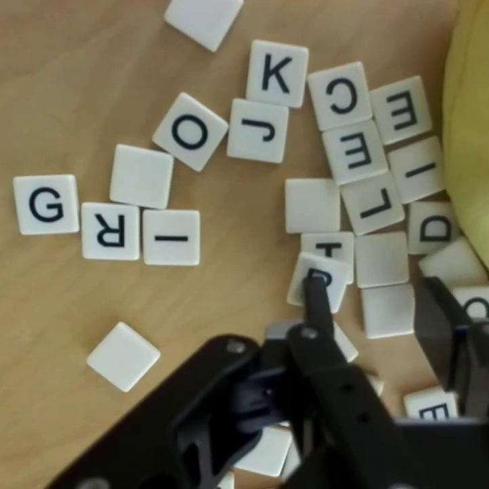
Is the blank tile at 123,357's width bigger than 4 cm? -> No.
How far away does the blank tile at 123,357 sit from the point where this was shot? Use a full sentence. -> Seen from the camera, the blank tile at 123,357 lies at a depth of 18 cm.
